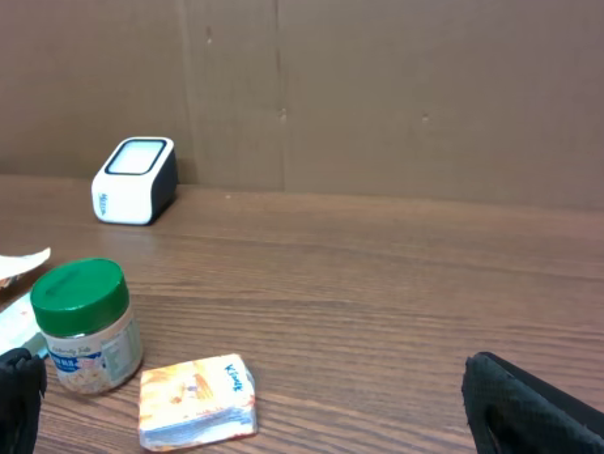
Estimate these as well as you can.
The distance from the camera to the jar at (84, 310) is two hundred eighty-eight millimetres.
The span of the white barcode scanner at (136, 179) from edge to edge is one hundred fifteen millimetres.
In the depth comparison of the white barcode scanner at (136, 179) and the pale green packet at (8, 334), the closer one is the pale green packet.
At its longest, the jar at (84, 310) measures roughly ninety-nine millimetres.
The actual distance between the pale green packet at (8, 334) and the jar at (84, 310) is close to one hundred twenty-one millimetres.
